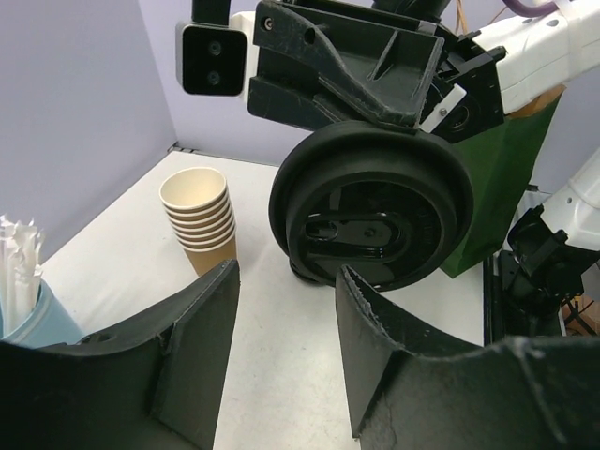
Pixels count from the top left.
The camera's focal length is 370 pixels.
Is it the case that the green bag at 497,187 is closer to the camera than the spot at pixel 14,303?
No

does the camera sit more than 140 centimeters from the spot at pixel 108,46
No

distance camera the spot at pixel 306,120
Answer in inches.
7.8 inches

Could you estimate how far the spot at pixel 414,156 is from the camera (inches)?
5.4 inches

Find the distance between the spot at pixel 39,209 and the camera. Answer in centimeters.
62.6 centimeters

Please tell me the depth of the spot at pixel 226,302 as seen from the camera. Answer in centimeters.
12.8 centimeters

